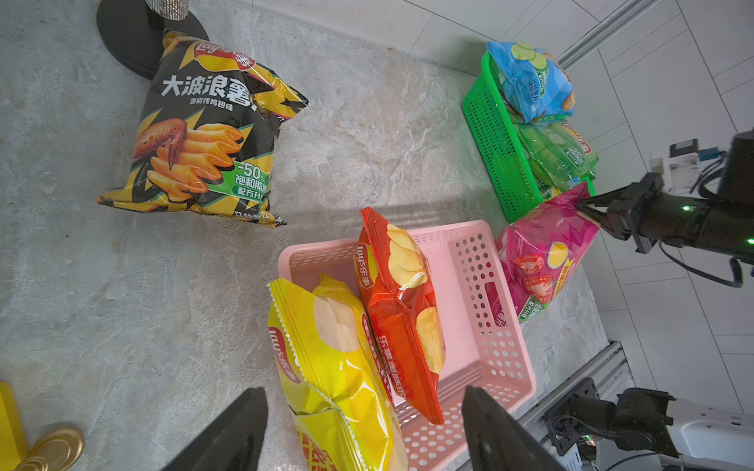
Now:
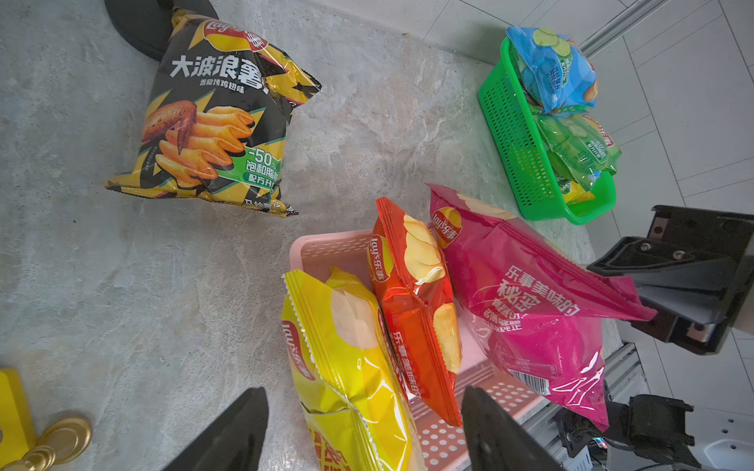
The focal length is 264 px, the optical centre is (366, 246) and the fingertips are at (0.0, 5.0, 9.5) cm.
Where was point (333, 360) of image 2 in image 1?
[317, 363]
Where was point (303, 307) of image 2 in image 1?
[288, 314]
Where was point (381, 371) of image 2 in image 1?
[362, 372]
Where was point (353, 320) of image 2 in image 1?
[335, 325]
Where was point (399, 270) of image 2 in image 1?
[383, 276]
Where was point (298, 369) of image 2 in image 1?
[285, 373]
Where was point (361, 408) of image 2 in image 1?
[343, 407]
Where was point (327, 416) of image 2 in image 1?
[312, 416]
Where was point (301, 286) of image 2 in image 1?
[285, 293]
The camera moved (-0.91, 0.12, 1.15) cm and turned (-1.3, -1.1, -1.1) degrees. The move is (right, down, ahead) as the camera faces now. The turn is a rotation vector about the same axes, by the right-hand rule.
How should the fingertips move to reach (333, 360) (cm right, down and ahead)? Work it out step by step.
Same point in image 1: (317, 363)
Lens distortion: small
Corrected for the turn = (317, 363) rotated by (1.3, 1.1, 1.1) degrees = (321, 355)
Shift in x = 321 - 333 = -12 px
Pixels from centre = 321 - 366 = -45 px
Depth = (focal length × move right - pixels from centre × move ahead) / shift = (264 × (-0.91) - (-45) × 1.15) / (-12) = (-240.24 - (-51.75)) / (-12) = -188.49 / (-12) = 15.7 cm
Right of the camera ≈ -1.9 cm
Down from the camera ≈ 6.3 cm
Offset = (right, down, depth) - fingertips = (-1.9, 6.3, 15.7) - (0.0, 5.0, 9.5) = (-1.9, 1.3, 6.2) cm
Is that point where the fingertips would close? no
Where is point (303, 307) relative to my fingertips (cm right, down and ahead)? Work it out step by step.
Same point in image 1: (288, 314)
Lens distortion: small
Corrected for the turn = (288, 314) rotated by (1.3, 1.1, 1.1) degrees = (293, 306)
Shift in x = 293 - 303 = -10 px
Pixels from centre = 293 - 366 = -73 px
Depth = (focal length × move right - pixels from centre × move ahead) / shift = (264 × (-0.91) - (-73) × 1.15) / (-10) = (-240.24 - (-83.95)) / (-10) = -156.29 / (-10) = 15.6 cm
Right of the camera ≈ -3.7 cm
Down from the camera ≈ 3.4 cm
Offset = (right, down, depth) - fingertips = (-3.7, 3.4, 15.6) - (0.0, 5.0, 9.5) = (-3.7, -1.6, 6.1) cm
Is that point where the fingertips would close? no
